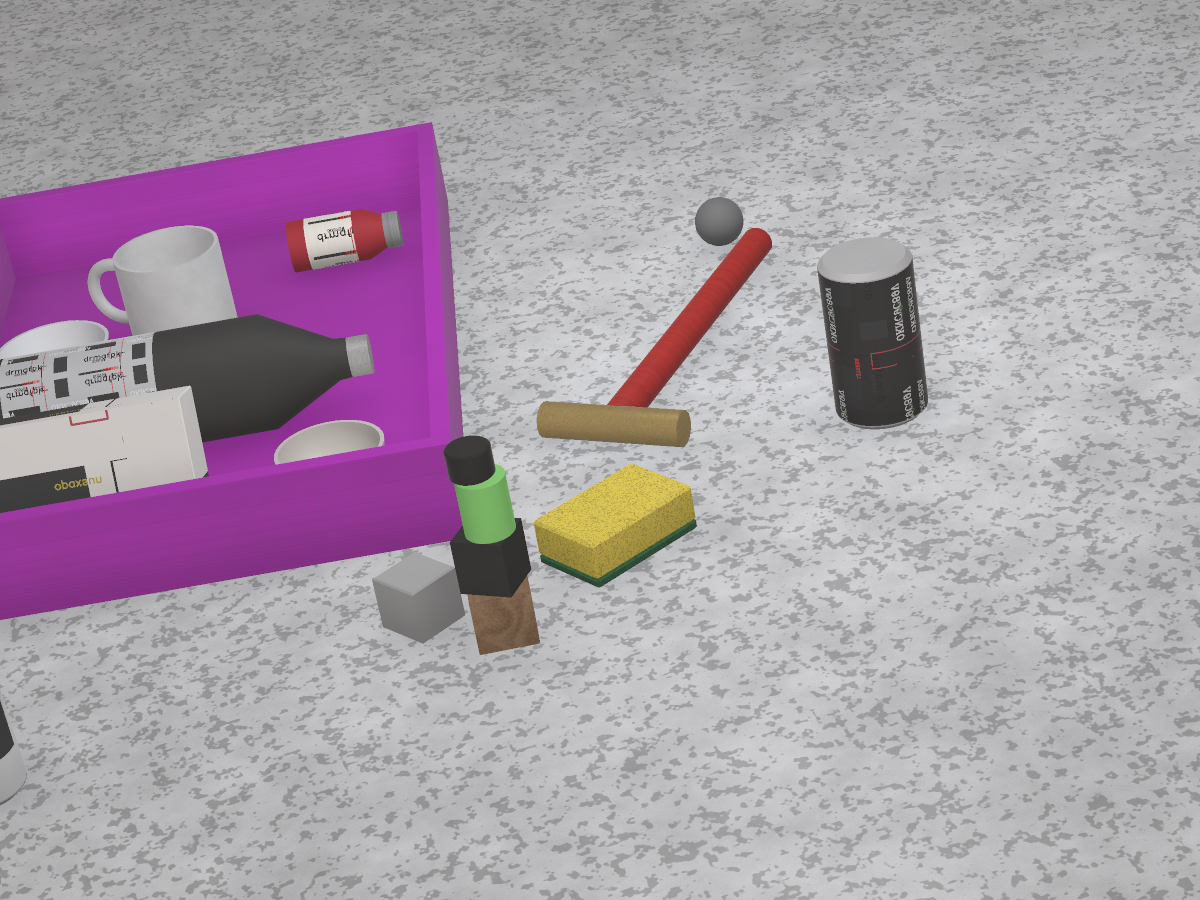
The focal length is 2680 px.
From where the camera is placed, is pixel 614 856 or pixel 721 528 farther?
pixel 721 528

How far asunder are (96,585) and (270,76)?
39.64 inches

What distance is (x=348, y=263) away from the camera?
228.2 cm

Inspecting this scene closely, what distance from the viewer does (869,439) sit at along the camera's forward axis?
1.880 metres

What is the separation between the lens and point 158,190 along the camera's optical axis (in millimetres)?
2337

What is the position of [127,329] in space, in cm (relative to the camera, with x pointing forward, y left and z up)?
(223.5, 39.3, 10.0)

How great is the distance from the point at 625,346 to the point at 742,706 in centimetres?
51.1

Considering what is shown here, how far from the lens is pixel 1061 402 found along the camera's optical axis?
1.883m

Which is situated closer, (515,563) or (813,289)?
(515,563)

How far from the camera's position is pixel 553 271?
2209mm

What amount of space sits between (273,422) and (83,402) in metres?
0.140

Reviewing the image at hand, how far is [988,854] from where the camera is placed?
1459 millimetres

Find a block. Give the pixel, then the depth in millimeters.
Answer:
(504,620), 1705 millimeters

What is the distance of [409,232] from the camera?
2.319 meters

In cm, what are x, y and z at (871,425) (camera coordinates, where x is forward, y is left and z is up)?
(188.6, -19.1, 1.7)

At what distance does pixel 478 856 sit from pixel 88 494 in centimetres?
48.2

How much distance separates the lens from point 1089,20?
2.511m

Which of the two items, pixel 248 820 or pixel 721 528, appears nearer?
pixel 248 820

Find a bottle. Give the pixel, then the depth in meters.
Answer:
(341, 238), 2.254 meters
